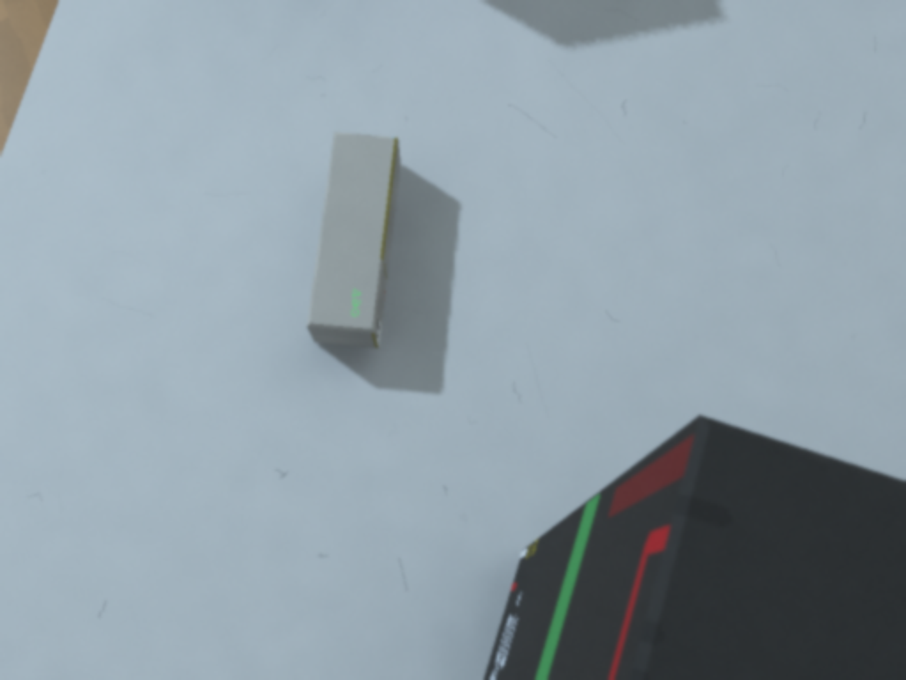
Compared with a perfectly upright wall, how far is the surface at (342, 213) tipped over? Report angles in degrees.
Approx. 90 degrees
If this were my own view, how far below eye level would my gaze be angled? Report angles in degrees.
Approx. 74 degrees
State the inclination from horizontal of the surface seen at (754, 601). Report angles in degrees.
Approx. 0 degrees
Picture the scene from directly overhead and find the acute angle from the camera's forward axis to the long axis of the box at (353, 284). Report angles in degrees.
Approx. 4 degrees
